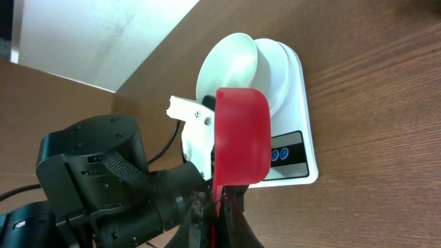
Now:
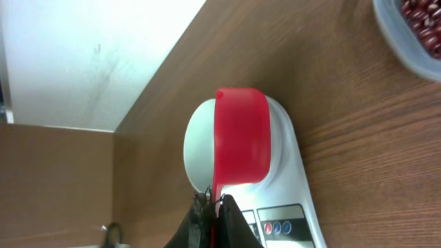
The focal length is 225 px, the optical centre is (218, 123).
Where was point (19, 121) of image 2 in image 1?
[23, 63]
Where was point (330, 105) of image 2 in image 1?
[339, 50]
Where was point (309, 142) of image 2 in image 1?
[315, 83]
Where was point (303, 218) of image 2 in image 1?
[301, 142]
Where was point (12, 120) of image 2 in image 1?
[16, 61]
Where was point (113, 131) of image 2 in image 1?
[114, 91]
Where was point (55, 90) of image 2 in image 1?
[67, 34]
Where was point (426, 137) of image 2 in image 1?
[421, 70]
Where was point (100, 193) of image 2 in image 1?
hidden
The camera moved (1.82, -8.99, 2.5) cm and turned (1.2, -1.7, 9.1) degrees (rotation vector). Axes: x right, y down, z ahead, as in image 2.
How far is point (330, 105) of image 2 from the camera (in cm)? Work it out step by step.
Same point in image 1: (339, 50)
Lens distortion: small
With the camera's turn undone = (339, 50) rotated by (-1.2, 1.7, -9.1) degrees = (334, 35)
Parallax in y = 35 - 105 = -70 px
Pixels from centre = 35 - 123 = -88 px
Depth = (focal length · move down - pixels from centre · move ahead) / parallax = (225 · (-8.99) - (-88) · 2.5) / (-70) = (-2022.75 - (-220)) / (-70) = -1802.75 / (-70) = 25.8 cm
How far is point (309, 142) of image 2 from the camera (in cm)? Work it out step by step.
Same point in image 1: (315, 83)
Lens distortion: small
With the camera's turn undone = (315, 83) rotated by (-1.2, 1.7, -9.1) degrees = (315, 72)
Parallax in y = 72 - 142 = -70 px
Pixels from centre = 72 - 123 = -51 px
Depth = (focal length · move down - pixels from centre · move ahead) / parallax = (225 · (-8.99) - (-51) · 2.5) / (-70) = (-2022.75 - (-127.5)) / (-70) = -1895.25 / (-70) = 27.1 cm
